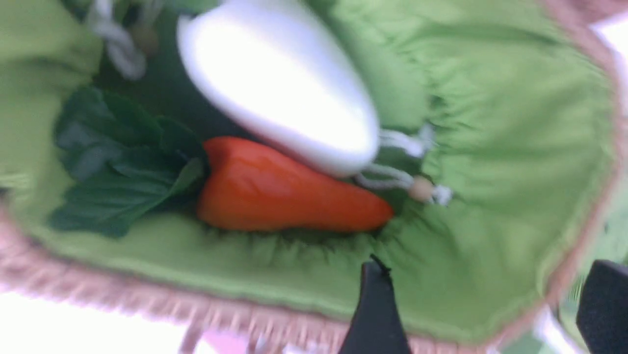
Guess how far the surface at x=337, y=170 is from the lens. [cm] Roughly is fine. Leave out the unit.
24
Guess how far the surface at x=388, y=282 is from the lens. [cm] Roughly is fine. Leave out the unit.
10
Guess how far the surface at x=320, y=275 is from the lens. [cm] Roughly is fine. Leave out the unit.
23
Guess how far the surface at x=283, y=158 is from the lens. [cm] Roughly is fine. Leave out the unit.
22
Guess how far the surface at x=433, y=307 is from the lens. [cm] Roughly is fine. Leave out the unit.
24
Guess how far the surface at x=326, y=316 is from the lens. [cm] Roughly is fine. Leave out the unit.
17
